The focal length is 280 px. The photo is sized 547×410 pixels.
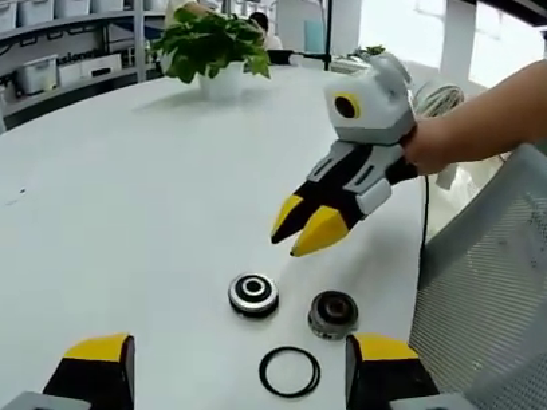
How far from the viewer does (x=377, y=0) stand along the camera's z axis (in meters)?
4.017

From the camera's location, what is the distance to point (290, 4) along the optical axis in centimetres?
448.7

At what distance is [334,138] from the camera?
606 millimetres

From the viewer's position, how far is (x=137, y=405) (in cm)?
14.9

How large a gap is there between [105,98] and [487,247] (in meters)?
1.197

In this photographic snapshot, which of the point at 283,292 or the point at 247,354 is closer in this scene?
the point at 247,354

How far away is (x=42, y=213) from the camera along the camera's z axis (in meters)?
0.314

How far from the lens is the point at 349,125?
0.832 feet

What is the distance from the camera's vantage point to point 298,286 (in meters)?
0.264

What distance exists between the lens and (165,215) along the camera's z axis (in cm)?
33.9

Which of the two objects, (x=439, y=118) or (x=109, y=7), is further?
(x=109, y=7)

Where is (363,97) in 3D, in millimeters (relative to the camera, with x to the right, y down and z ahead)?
(78, -92, 222)

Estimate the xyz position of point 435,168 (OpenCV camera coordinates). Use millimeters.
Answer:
(174, -40, 269)

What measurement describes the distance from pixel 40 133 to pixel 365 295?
35.16 inches

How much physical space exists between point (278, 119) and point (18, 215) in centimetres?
60.5

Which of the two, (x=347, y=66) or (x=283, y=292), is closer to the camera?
(x=283, y=292)

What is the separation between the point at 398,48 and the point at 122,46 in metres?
4.515

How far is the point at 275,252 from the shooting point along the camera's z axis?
0.988 ft

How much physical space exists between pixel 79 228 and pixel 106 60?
2498 millimetres

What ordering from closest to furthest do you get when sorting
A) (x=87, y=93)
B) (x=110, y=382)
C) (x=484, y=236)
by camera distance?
(x=110, y=382), (x=484, y=236), (x=87, y=93)

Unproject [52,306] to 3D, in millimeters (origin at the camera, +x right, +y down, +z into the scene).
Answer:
(-213, 99, 202)

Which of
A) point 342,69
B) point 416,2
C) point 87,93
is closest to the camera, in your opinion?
point 87,93

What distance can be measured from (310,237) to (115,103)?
0.914 metres
